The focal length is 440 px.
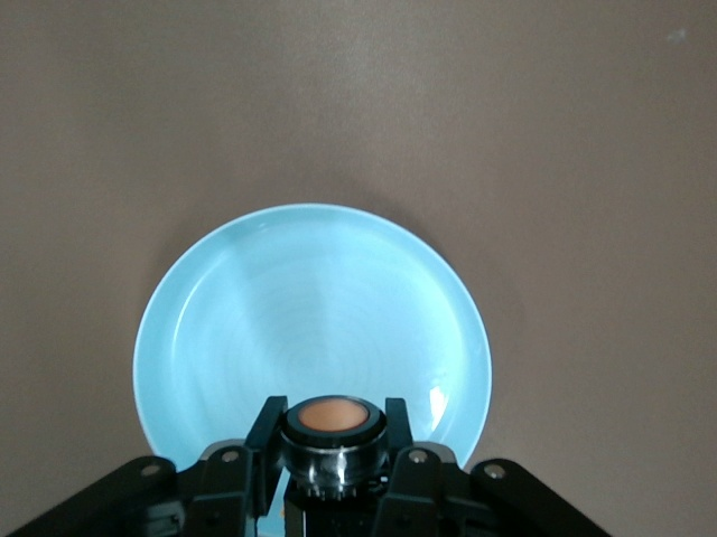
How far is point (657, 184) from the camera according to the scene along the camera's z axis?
234mm

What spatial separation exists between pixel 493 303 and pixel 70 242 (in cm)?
23.4

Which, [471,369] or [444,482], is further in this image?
[471,369]

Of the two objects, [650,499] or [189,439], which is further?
[650,499]

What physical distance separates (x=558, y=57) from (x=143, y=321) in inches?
9.98

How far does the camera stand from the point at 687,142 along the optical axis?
0.231 metres

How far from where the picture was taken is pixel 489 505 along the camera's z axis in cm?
10.2

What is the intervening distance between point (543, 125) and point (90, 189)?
0.796ft

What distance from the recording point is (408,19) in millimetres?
219

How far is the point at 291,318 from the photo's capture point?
0.237m

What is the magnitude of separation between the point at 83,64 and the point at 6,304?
136mm

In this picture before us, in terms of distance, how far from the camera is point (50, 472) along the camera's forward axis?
25.2 centimetres

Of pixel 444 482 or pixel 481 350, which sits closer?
pixel 444 482

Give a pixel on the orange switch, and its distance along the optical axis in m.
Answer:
[333,417], 0.143 m

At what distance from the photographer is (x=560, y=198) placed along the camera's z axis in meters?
0.234

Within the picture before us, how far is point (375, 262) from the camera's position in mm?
232

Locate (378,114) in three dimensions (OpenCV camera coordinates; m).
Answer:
(0.008, -0.083, 0.226)

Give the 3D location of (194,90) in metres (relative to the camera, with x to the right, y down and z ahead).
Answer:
(-0.086, -0.095, 0.222)
